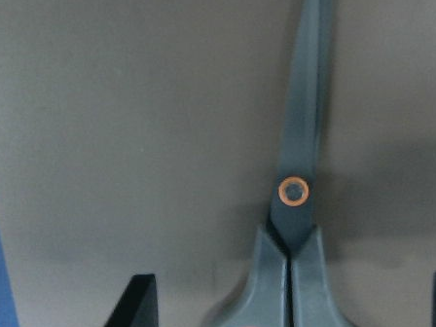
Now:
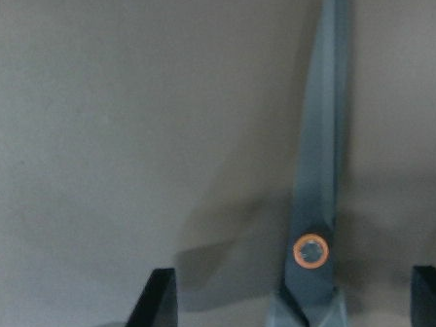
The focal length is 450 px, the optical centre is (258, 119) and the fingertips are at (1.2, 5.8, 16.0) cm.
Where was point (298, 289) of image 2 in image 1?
[281, 223]
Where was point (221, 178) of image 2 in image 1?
[217, 128]
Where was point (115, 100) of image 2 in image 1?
[126, 55]
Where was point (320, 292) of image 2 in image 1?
[301, 226]
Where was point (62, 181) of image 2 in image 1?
[78, 127]
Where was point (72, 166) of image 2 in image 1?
[87, 113]
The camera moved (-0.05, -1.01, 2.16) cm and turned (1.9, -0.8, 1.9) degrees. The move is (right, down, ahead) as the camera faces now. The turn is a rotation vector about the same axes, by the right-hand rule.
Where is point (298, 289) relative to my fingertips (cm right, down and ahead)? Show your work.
Match in image 1: (281, 223)
Lens distortion: small
Corrected for the turn = (281, 223) rotated by (-1.9, 0.8, -1.9) degrees = (291, 238)
Parallax in y = 238 − 289 = -51 px
Pixels from centre = 238 − 119 = 119 px
Depth = (focal length × move down − pixels from centre × move ahead) / parallax = (450 × (-1.01) − 119 × 2.16) / (-51) = (-454.5 − 257.04) / (-51) = -711.54 / (-51) = 14.0 cm
Right of the camera = (x − centre x) × depth / focal length = (298 − 258) × 14.0 / 450 = 1.2 cm
Down from the camera = (y − centre y) × depth / focal length = (289 − 119) × 14.0 / 450 = 5.3 cm
Offset = (right, down, depth) − fingertips = (1.2, 5.3, 14.0) − (1.2, 5.8, 16.0) = (0.0, -0.5, -2.0) cm
Would the fingertips close on that exact spot? yes
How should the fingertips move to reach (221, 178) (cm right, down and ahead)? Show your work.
Match in image 1: (217, 128)
Lens distortion: small
Corrected for the turn = (217, 128) rotated by (-1.9, 0.8, -1.9) degrees = (224, 144)
Parallax in y = 144 − 178 = -34 px
Pixels from centre = 144 − 119 = 25 px
Depth = (focal length × move down − pixels from centre × move ahead) / parallax = (450 × (-1.01) − 25 × 2.16) / (-34) = (-454.5 − 54) / (-34) = -508.5 / (-34) = 15.0 cm
Right of the camera = (x − centre x) × depth / focal length = (221 − 258) × 15.0 / 450 = -1.2 cm
Down from the camera = (y − centre y) × depth / focal length = (178 − 119) × 15.0 / 450 = 2.0 cm
Offset = (right, down, depth) − fingertips = (-1.2, 2.0, 15.0) − (1.2, 5.8, 16.0) = (-2.4, -3.8, -1.0) cm
Would the fingertips close on that exact spot? no
